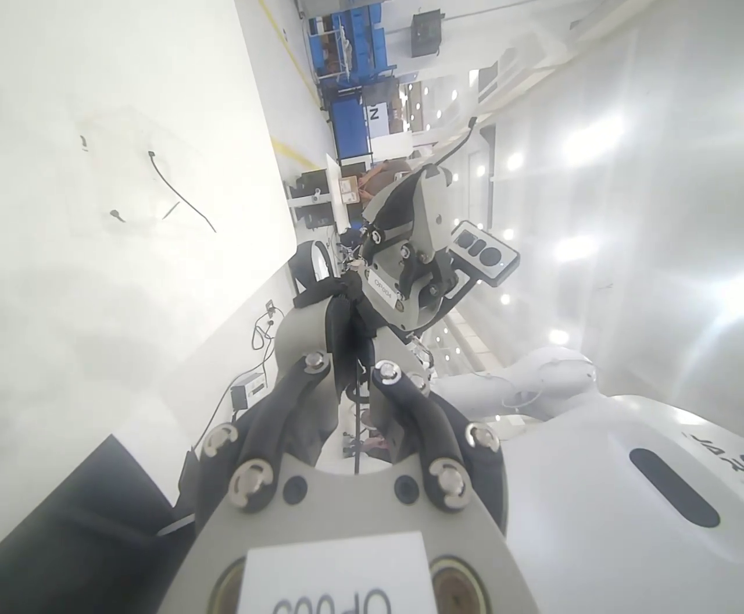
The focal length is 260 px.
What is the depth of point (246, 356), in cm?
154.9
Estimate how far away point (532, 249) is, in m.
4.639
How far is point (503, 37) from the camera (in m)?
4.045
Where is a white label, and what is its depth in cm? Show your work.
Location: (378, 574)
Edges: (244, 573), (429, 573)
Size in pixels = 429 - 244 = 185 px
Physical size ≈ 3.3 cm
Distance from the camera = focal length · physical size / size in pixels = 260 · 3.3 / 185 = 4.6 cm
